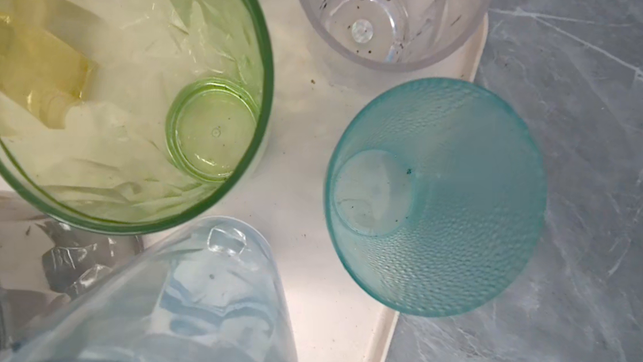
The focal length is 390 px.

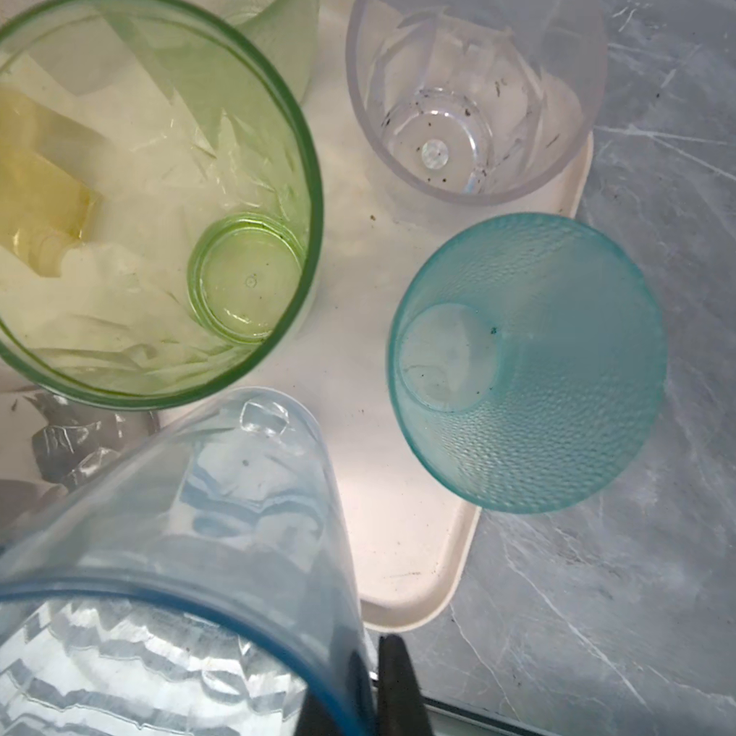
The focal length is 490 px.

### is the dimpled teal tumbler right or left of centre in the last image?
right

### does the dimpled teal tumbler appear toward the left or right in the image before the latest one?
right

